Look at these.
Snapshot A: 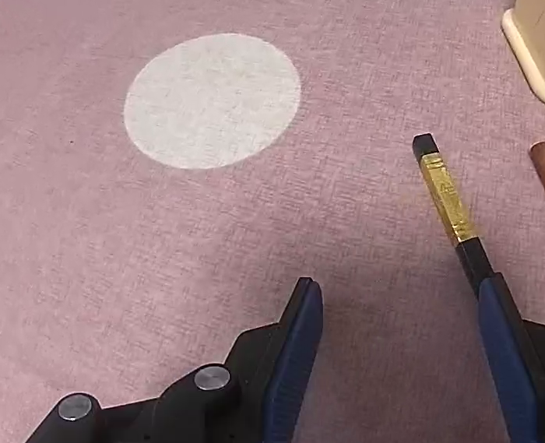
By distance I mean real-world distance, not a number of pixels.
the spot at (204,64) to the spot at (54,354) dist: 12 centimetres
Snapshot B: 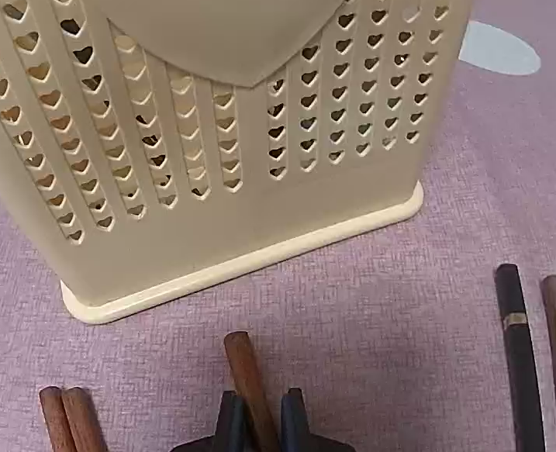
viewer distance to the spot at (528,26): 29 centimetres
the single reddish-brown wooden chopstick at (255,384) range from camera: 13 centimetres
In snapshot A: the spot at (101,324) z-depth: 14 centimetres
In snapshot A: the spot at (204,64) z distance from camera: 19 centimetres
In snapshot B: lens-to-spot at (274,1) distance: 9 centimetres
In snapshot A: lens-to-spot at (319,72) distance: 18 centimetres
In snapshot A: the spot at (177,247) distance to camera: 15 centimetres
